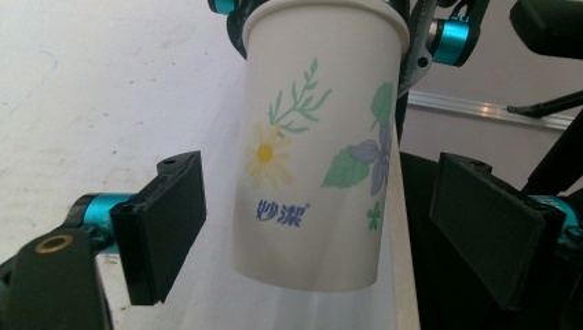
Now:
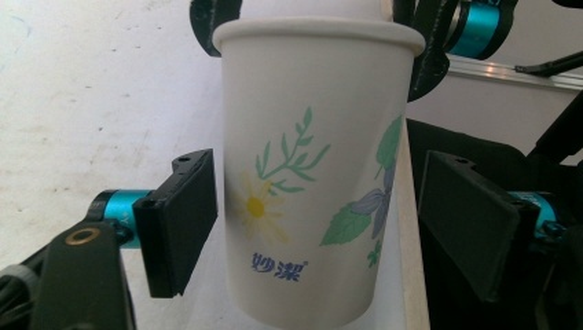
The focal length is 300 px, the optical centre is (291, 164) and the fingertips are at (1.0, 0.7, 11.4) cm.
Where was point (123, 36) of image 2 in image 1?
[140, 70]
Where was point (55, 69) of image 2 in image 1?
[77, 98]
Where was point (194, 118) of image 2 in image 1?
[202, 145]
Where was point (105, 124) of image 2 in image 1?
[119, 148]
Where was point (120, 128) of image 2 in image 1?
[133, 152]
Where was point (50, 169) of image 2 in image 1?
[65, 188]
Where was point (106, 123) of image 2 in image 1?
[120, 147]
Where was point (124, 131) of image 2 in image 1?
[136, 155]
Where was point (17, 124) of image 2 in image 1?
[37, 146]
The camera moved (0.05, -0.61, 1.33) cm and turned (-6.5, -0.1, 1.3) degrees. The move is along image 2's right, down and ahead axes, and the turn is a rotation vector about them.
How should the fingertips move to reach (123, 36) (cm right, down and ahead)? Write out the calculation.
Match in image 1: (140, 70)
Lens distortion: small
With the camera's turn undone = (140, 70) rotated by (6.5, 0.1, -1.3) degrees = (132, 35)
Disparity in x = 132 - 123 = 9 px, too small to triangulate
Depth ≈ 25.4 cm
Right of the camera ≈ -14.5 cm
Down from the camera ≈ -11.0 cm
From the fingertips = (right, down, depth) - fingertips = (-14.5, -11.0, 25.4) - (1.0, 0.7, 11.4) = (-15.5, -11.7, 14.0) cm
Between the fingers? no
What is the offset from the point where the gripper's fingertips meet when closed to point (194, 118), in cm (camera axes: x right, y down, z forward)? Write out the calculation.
Match in image 1: (202, 145)
Lens distortion: small
With the camera's turn undone = (202, 145) rotated by (6.5, 0.1, -1.3) degrees = (201, 113)
Disparity in x = 201 - 194 = 7 px, too small to triangulate
Depth ≈ 20.9 cm
Right of the camera = (x - centre x) * depth / focal length = (194 - 291) * 20.9 / 300 = -6.8 cm
Down from the camera = (y - centre y) * depth / focal length = (118 - 164) * 20.9 / 300 = -3.2 cm
From the fingertips = (right, down, depth) - fingertips = (-6.8, -3.2, 20.9) - (1.0, 0.7, 11.4) = (-7.8, -3.9, 9.5) cm
Between the fingers? no
